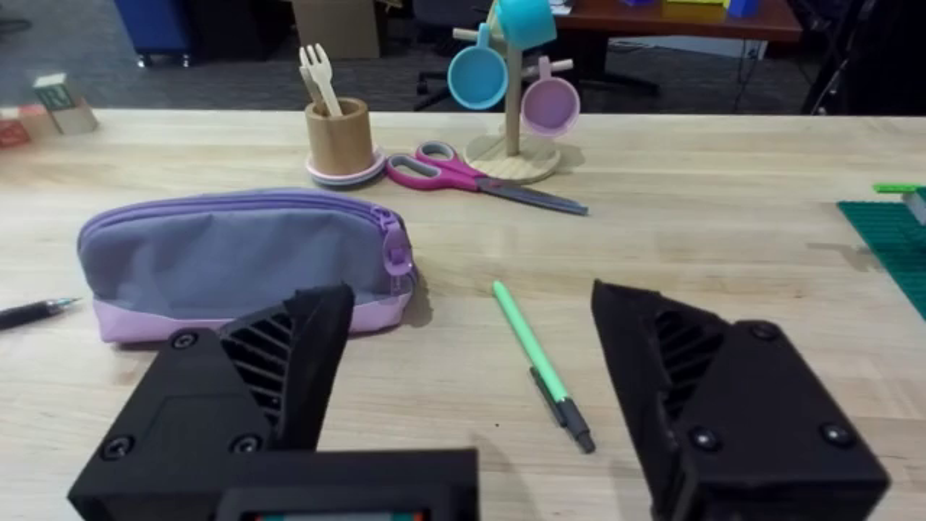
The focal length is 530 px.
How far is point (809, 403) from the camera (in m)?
0.113
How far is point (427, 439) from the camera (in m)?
0.313
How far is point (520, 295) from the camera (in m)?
0.402
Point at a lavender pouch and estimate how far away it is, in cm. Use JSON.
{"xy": [243, 268], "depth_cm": 33.6}
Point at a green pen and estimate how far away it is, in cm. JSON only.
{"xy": [538, 361], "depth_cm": 34.5}
